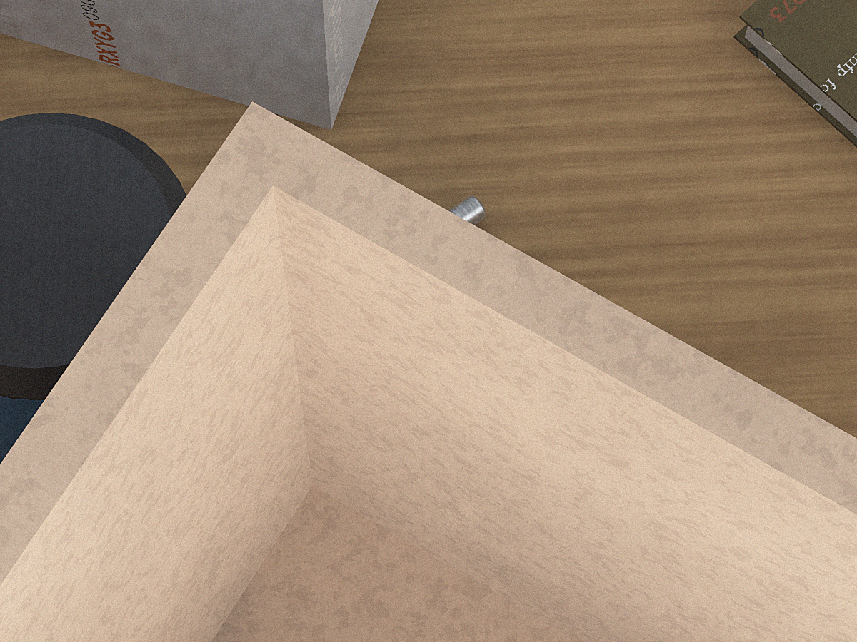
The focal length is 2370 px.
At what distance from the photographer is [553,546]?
1.503 feet

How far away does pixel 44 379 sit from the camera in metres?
0.397

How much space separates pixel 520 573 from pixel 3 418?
0.127m

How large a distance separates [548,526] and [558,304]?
0.095 m

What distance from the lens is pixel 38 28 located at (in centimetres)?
55.6

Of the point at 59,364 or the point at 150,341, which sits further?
the point at 59,364

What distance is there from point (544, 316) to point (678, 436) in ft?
0.092

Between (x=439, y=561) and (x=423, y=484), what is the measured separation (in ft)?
0.168

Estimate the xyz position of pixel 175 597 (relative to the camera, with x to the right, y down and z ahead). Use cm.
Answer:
(-4.9, 5.3, 45.7)

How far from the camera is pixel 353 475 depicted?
0.497 metres

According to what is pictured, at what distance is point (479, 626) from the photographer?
1.688 ft

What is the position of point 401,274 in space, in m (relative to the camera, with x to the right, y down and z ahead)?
(-0.004, -0.007, 0.371)

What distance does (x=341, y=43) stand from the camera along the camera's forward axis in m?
0.536

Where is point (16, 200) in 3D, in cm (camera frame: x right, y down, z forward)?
(-7.1, -2.1, 40.6)

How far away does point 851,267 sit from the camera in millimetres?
548

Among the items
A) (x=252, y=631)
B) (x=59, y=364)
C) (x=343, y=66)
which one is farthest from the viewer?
(x=343, y=66)

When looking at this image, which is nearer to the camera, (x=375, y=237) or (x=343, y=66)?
(x=375, y=237)

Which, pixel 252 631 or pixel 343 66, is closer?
pixel 252 631

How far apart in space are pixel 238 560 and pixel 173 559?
0.184ft

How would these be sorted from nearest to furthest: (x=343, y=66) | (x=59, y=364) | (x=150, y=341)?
(x=150, y=341) → (x=59, y=364) → (x=343, y=66)

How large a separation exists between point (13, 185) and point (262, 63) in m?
0.137

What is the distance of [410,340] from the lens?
397 mm

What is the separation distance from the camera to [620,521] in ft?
1.379
